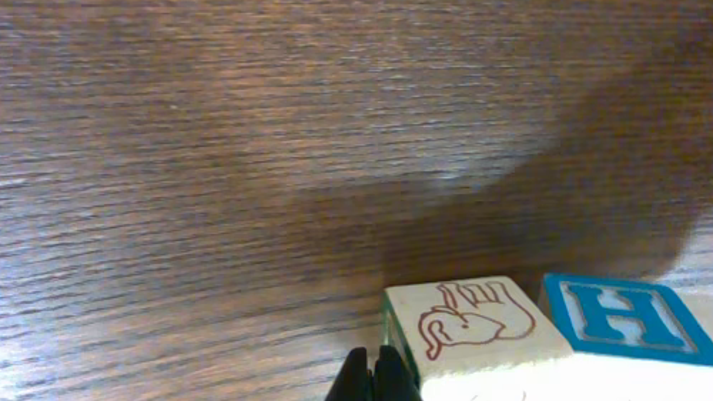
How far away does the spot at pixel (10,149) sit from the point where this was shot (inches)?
About 3.2 in from the camera.
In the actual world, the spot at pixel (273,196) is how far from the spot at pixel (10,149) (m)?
Approximately 0.044 m.
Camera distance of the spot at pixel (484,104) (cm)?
About 9.7 cm from the camera.
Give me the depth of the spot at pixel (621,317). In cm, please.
Depth: 9.6 cm.
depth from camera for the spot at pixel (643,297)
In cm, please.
The depth is 10.3 cm.
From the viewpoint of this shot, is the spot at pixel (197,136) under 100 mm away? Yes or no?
yes
